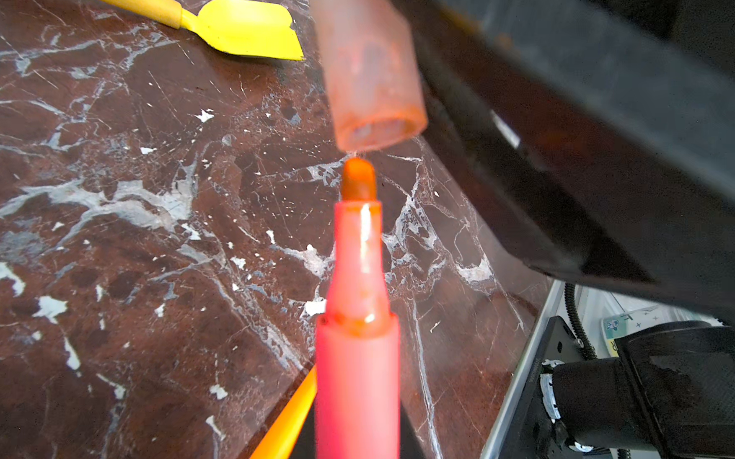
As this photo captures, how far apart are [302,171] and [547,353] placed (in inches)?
11.81

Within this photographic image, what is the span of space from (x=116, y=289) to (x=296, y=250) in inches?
3.92

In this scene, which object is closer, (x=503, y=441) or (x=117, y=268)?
(x=117, y=268)

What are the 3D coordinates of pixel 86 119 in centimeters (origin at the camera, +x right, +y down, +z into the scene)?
(-16.7, -6.1, 16.2)

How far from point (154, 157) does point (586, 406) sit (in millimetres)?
367

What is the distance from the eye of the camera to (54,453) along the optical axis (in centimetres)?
10.5

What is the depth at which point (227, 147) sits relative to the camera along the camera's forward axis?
20.8 cm

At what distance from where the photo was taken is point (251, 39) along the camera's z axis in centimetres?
26.0

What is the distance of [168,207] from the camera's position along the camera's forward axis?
167mm

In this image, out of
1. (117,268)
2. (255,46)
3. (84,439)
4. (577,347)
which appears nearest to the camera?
(84,439)

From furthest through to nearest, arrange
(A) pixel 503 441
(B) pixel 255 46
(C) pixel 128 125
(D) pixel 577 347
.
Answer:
(D) pixel 577 347, (B) pixel 255 46, (A) pixel 503 441, (C) pixel 128 125

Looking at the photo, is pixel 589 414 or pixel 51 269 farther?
pixel 589 414

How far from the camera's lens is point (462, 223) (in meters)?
0.341

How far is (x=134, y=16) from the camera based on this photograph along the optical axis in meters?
0.212

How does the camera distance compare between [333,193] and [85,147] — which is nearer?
[85,147]

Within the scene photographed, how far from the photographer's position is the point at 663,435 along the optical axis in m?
0.190

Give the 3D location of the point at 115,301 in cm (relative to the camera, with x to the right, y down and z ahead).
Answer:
(-12.4, 3.3, 13.4)

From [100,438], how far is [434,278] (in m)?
0.239

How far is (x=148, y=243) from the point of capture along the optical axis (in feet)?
0.501

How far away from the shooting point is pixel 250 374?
153 mm

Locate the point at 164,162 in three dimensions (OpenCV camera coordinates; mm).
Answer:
(-130, -40, 177)

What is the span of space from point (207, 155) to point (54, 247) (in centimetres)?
9.4

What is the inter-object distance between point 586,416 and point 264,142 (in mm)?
337
